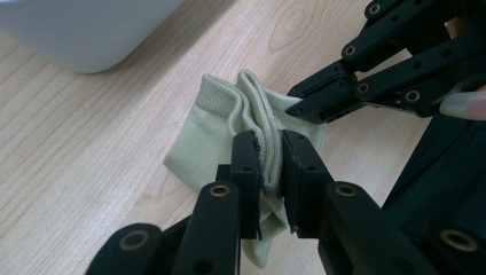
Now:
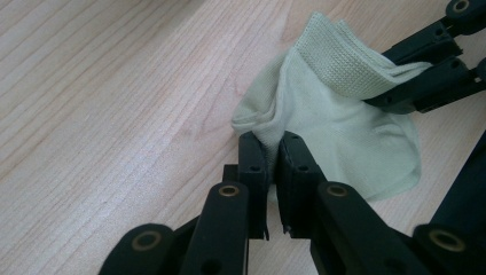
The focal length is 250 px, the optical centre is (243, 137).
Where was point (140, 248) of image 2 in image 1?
on the gripper
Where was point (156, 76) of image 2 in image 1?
[119, 149]
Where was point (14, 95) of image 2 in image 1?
out of view
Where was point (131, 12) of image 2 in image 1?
[95, 94]
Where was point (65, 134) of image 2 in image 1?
[44, 206]
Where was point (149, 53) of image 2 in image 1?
[113, 130]
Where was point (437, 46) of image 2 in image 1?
moved
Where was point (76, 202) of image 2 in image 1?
[55, 263]
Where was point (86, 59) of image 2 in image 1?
[59, 139]
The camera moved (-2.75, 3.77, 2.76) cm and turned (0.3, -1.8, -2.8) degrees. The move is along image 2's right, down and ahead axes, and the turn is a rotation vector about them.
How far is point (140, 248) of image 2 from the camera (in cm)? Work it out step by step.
In image 1: it moves with the camera, so can't triangulate
Depth ≈ 5.4 cm
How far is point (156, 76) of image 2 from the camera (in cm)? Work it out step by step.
In image 1: (119, 149)
Lens distortion: small
Corrected for the turn = (119, 149) rotated by (-0.3, 1.8, 2.8) degrees = (128, 144)
Shift in y = 144 - 76 = 68 px
Pixels from centre = 144 - 137 = 7 px
Depth = (focal length × move down - pixels from centre × move ahead) / shift = (250 × 3.77 - 7 × 2.76) / 68 = (942.5 - 19.32) / 68 = 923.18 / 68 = 13.6 cm
